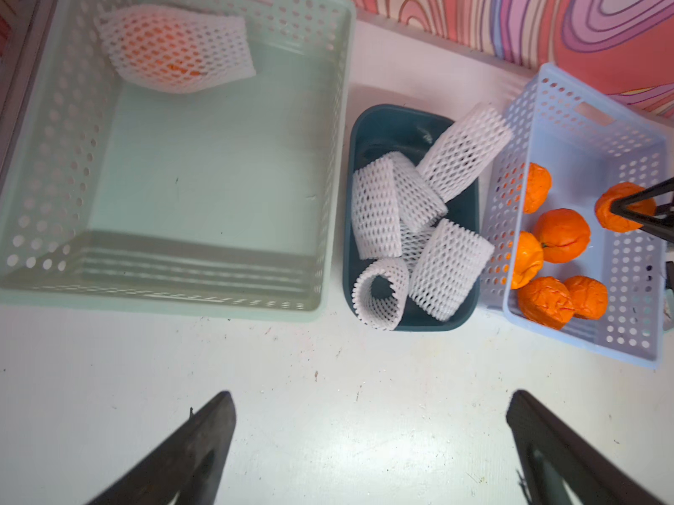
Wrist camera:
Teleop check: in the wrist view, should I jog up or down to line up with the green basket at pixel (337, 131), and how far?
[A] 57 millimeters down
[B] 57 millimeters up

[B]

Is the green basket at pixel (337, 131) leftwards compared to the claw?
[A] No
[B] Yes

[B]

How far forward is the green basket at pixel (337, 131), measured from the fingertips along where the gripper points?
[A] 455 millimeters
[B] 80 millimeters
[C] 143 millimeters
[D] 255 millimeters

[D]

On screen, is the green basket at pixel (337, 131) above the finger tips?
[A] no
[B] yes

[B]

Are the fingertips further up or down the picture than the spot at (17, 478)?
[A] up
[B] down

[A]

